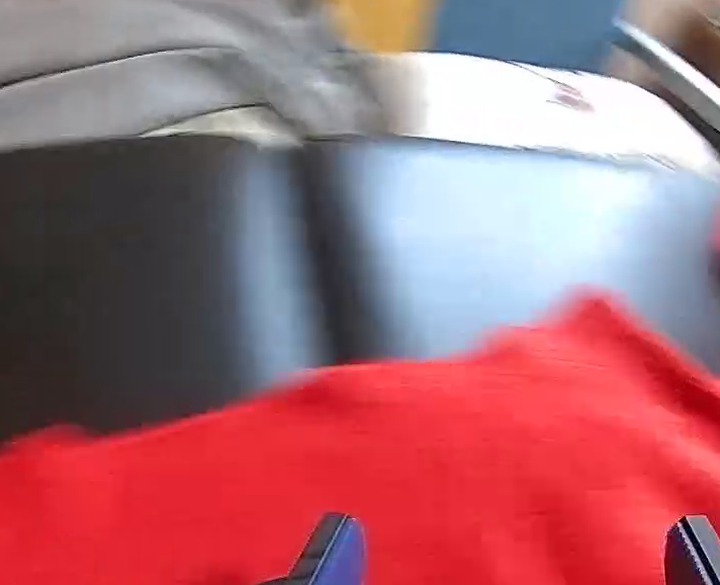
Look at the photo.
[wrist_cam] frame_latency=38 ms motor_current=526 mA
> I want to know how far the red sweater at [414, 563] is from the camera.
19.0 cm
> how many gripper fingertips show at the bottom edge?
Two fingertips
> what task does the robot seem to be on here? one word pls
Laundry
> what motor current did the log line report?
The log reported a motor current of 526 mA.
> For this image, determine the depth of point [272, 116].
70.3 cm
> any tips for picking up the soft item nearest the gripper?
Pinch a raised fold, lift slowly
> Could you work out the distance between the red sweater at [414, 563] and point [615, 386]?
13.2 cm
